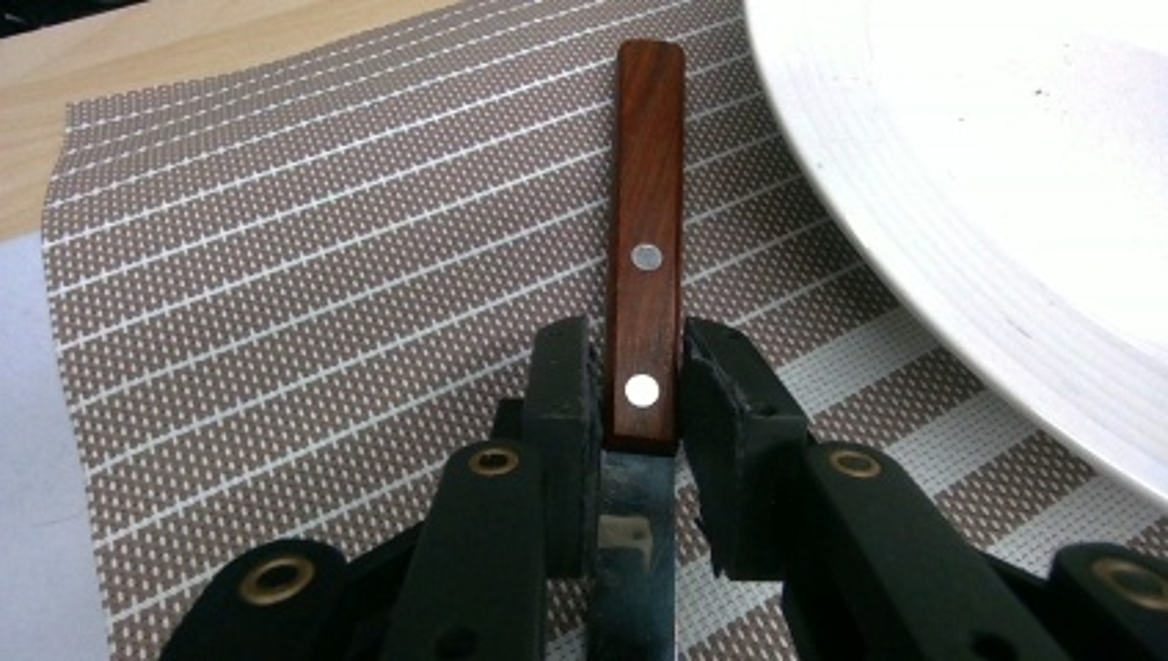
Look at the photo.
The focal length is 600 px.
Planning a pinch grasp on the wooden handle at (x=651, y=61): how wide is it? 0.4 inches
